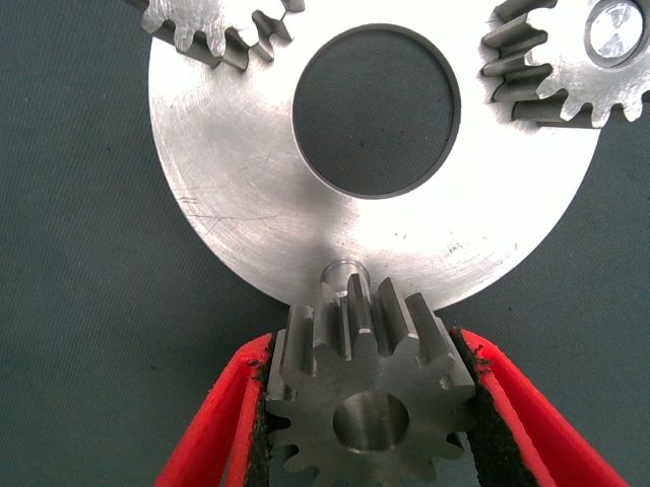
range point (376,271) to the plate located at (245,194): 50 millimeters
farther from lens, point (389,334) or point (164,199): Point (164,199)
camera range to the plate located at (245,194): 126 millimeters
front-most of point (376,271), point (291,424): Point (291,424)
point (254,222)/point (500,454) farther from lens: Point (254,222)
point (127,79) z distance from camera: 121 millimeters
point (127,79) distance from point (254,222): 59 millimeters
